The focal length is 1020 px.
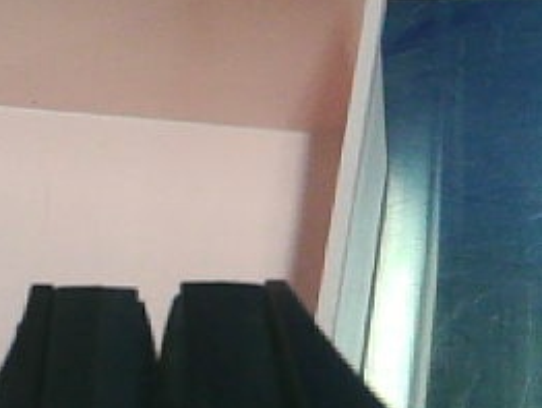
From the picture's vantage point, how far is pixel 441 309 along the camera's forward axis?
0.307m

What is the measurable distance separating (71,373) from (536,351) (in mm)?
226

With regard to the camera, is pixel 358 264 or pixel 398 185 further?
pixel 398 185

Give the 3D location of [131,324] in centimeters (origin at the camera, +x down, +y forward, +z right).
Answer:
(1.2, 10.2, -1.4)

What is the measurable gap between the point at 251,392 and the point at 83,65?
0.770 ft

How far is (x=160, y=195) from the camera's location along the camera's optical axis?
331 millimetres

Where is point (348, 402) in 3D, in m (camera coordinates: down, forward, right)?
(0.017, 0.091, 0.006)

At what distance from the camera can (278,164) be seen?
32.7 cm

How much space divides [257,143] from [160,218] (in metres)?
0.039

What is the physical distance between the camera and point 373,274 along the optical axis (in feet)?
1.010

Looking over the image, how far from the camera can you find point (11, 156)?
13.67 inches

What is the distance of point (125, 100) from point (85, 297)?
0.233 m

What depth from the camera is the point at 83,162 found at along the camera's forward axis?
1.117 ft

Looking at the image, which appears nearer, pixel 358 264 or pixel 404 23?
pixel 358 264

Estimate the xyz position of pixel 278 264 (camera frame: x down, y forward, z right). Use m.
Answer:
(0.018, 0.314, 0.002)

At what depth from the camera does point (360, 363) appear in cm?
29.4

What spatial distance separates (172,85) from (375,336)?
96mm

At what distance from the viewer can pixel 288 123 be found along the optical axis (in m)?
0.326

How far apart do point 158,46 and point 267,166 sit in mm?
57

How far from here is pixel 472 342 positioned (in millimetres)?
303
